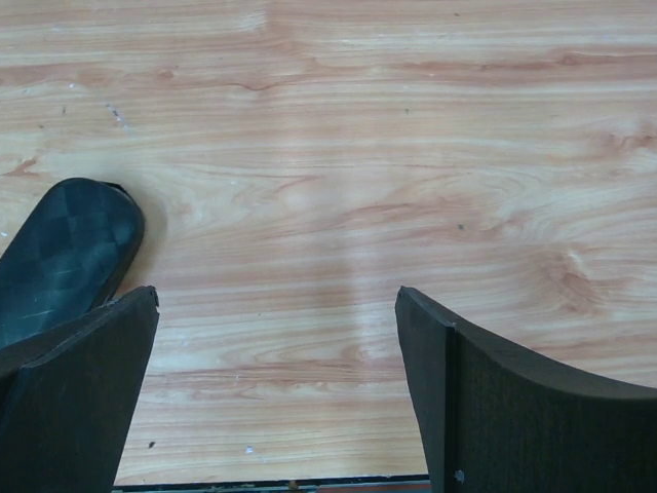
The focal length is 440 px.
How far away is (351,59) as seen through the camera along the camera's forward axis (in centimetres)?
28.9

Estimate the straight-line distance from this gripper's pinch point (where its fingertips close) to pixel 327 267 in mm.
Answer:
132

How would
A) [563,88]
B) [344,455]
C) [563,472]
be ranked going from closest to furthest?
[563,472], [344,455], [563,88]

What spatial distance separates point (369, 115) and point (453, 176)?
0.217 feet

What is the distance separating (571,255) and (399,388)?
137mm

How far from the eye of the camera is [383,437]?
10.81 inches

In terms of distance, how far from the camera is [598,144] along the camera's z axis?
0.968ft

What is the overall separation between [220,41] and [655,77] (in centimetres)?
28.4

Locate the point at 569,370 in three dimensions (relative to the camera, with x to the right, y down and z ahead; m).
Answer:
(0.046, 0.023, 0.087)

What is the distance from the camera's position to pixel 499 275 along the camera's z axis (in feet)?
0.94

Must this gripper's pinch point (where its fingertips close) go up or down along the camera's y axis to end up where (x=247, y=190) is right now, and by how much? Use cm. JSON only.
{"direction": "up", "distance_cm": 5.4}

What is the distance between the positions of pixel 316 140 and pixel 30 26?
20.8 cm

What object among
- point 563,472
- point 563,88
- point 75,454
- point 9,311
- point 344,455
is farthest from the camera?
point 563,88

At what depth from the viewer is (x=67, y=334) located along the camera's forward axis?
0.317ft

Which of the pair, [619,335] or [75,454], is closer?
[75,454]

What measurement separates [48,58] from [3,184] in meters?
0.09

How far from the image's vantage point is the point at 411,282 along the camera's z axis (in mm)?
282

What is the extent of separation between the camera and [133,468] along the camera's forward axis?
0.26 meters

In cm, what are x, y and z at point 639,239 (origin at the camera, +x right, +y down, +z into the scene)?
(19.5, -0.4, 29.2)

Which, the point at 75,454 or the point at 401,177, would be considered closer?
the point at 75,454

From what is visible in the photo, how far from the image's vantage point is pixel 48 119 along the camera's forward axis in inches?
10.78

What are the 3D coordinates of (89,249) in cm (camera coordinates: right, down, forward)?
(-13.8, 0.1, 24.4)

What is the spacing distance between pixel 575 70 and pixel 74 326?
1.064 ft

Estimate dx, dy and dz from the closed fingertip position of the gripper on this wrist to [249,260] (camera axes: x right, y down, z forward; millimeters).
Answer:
(-32, -10, 128)

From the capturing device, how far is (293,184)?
28.1 centimetres

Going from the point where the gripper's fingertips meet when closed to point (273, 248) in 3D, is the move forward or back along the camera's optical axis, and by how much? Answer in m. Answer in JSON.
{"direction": "forward", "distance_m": 0.130}
